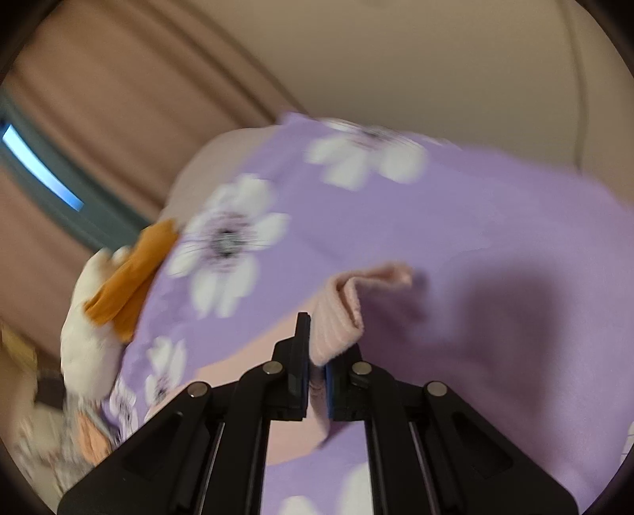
* **spatial distance the surface at column 410, row 308 to the surface at column 132, row 185:** 48 inches.
* **camera range to the surface at column 167, row 107:** 31 inches.
* **the surface at column 410, row 308 z-depth:** 7 inches.
* **the surface at column 173, row 85 distance to camera:** 29 inches.
